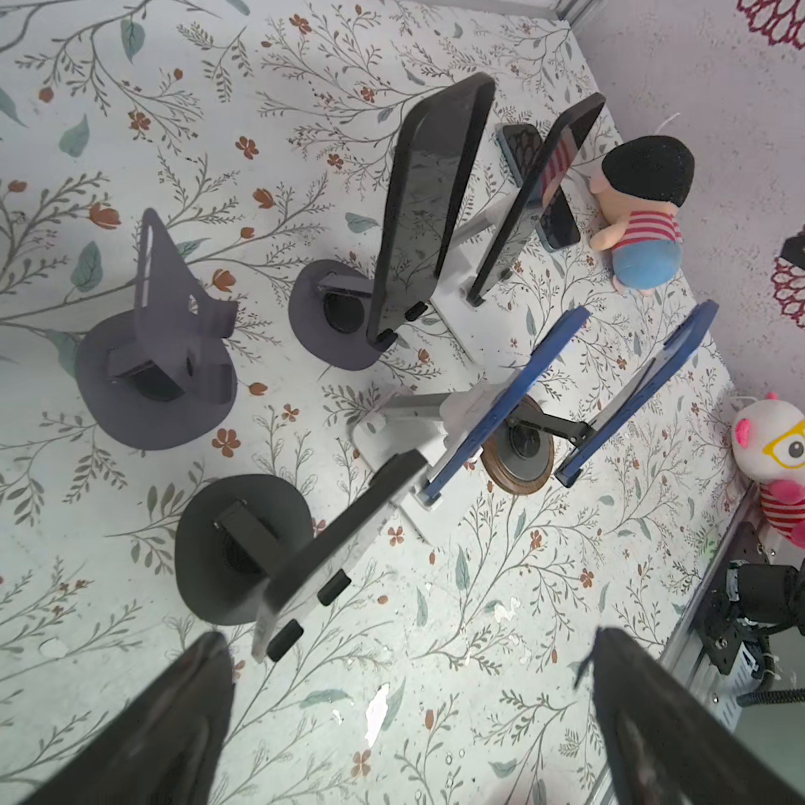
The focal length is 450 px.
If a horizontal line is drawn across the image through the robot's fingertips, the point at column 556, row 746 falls below it.
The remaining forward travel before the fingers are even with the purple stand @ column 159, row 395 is 0.18 metres.
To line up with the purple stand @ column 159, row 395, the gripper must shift left.
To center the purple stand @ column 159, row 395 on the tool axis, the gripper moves 0.15 metres to the left and 0.03 metres down.
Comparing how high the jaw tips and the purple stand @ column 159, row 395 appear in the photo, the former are lower.
